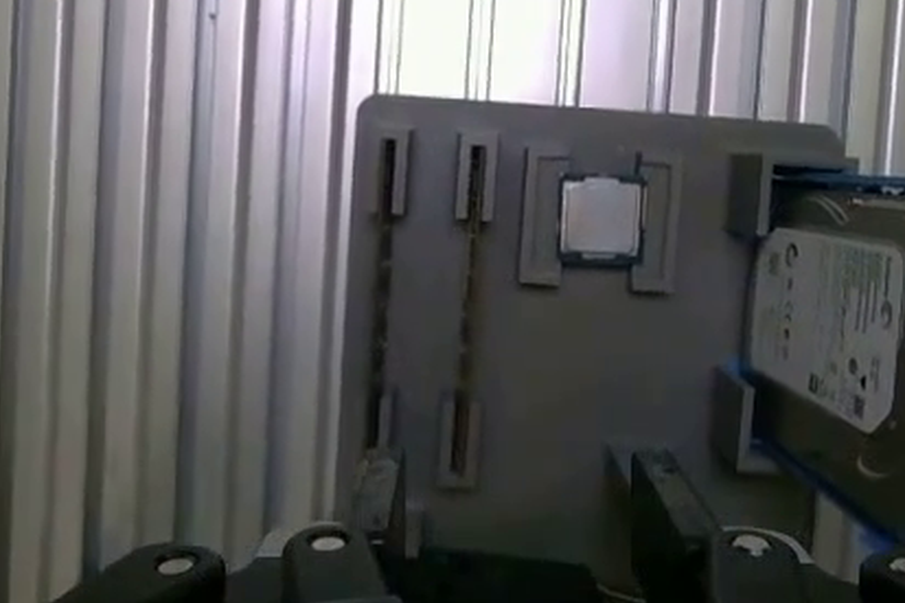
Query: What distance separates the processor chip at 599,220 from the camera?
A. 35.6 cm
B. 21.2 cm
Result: A. 35.6 cm
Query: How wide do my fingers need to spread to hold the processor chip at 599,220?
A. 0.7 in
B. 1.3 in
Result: B. 1.3 in
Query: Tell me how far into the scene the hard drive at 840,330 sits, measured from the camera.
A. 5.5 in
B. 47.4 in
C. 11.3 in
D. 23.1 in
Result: C. 11.3 in
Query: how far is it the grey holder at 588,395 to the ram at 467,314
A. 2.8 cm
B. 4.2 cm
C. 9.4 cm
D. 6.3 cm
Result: D. 6.3 cm
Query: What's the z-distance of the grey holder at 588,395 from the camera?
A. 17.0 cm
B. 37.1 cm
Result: B. 37.1 cm
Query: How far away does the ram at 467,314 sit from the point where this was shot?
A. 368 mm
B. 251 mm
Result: A. 368 mm
